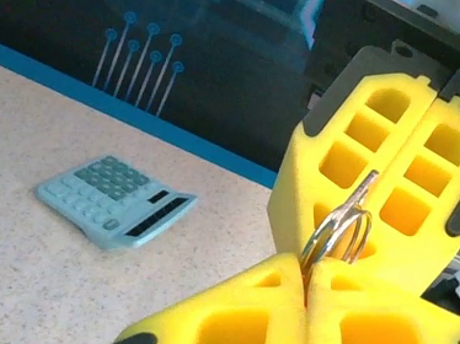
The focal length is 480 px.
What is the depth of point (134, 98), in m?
0.764
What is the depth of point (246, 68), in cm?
72.9
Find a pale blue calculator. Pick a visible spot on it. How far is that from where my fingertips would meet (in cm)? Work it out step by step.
Where the fingertips would meet: pixel (305, 285), depth ≈ 9.3 cm
Pale blue calculator: pixel (115, 199), depth ≈ 54.4 cm
Forward = object depth − fingertip depth = 54.4 − 9.3 = 45.1 cm
Right of the fingertips ≈ -21.1 cm
Down from the fingertips ≈ 6.8 cm
Total distance = √(forward² + right² + down²) = √(45.1² + (-21.1)² + 6.8²) = 50.3 cm
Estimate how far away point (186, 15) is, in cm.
70.0
